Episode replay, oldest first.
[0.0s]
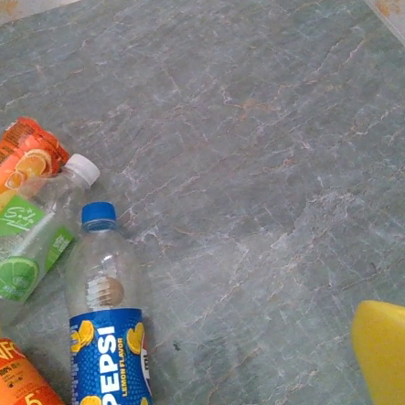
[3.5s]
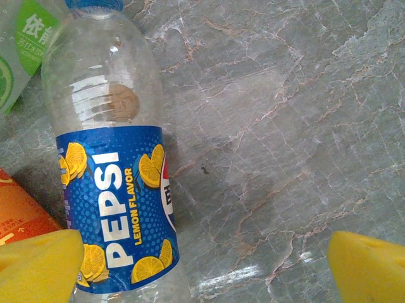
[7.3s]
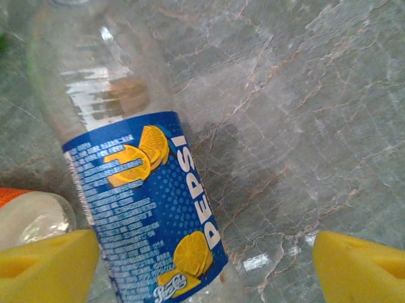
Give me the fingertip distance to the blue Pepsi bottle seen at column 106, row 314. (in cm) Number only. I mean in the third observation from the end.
18.4
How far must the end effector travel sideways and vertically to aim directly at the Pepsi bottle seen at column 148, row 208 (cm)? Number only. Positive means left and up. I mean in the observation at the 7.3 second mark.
[2.1, 1.2]
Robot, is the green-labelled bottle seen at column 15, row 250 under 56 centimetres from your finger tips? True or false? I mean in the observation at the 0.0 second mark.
true
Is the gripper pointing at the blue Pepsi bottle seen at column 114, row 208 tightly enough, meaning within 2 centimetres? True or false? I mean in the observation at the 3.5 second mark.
false
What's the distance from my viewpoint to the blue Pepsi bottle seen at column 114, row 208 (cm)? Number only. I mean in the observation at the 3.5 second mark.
11.5
